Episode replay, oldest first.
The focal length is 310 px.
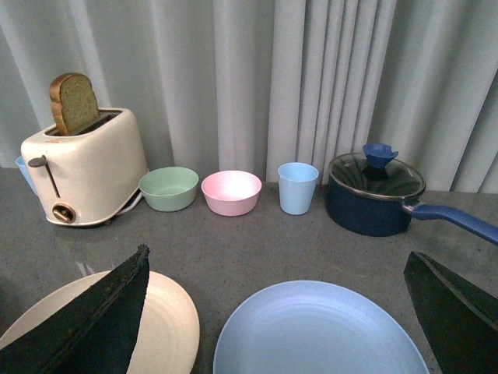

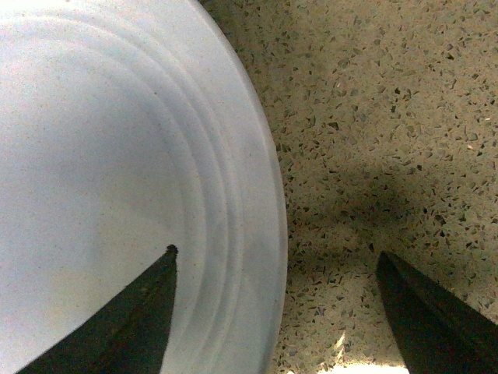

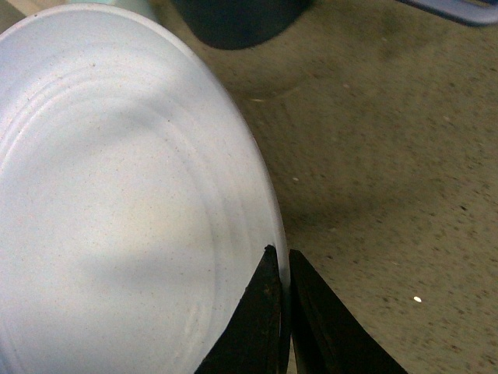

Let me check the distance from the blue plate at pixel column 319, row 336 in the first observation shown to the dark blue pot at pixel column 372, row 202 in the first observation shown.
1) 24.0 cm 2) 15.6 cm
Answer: 1
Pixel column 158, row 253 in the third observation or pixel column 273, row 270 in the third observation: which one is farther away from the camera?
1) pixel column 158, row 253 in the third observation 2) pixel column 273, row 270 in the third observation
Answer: 1
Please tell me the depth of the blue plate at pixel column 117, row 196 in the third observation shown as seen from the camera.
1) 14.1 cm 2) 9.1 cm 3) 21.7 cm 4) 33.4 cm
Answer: 1
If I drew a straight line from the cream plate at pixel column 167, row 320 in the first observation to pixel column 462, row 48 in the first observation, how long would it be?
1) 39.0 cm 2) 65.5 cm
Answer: 2
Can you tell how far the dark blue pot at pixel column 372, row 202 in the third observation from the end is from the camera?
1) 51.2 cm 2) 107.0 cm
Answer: 1
